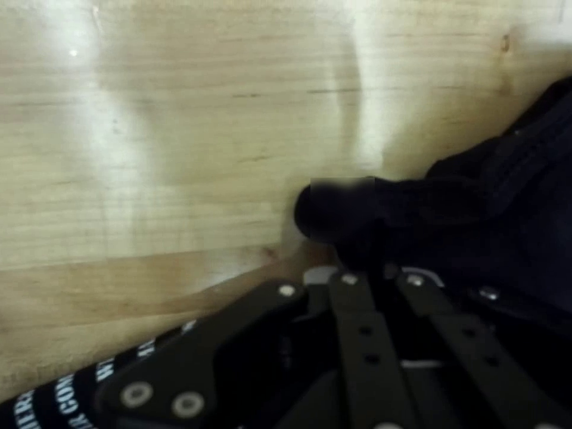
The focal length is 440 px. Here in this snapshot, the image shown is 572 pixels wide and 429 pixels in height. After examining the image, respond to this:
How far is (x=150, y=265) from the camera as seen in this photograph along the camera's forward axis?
0.167m

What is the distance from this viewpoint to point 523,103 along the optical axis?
0.176 metres

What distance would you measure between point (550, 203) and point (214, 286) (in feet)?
0.430

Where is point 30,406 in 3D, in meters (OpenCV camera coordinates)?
(-0.096, 0.072, 0.164)

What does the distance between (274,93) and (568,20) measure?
0.117m

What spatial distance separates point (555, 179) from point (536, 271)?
0.036m

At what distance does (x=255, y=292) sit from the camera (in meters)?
0.118

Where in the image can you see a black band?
(68, 390)

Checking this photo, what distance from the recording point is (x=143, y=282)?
169 mm

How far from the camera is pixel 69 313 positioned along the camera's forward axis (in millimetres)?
167

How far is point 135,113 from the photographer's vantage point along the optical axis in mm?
150

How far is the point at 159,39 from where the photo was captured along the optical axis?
145 millimetres

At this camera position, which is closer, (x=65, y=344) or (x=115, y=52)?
(x=115, y=52)

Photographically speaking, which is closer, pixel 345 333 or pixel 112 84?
pixel 345 333

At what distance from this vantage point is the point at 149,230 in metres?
0.163

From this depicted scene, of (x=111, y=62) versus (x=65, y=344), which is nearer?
(x=111, y=62)

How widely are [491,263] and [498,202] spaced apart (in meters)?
0.027

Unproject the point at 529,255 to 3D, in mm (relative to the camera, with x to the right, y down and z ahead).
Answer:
(92, 16, 167)
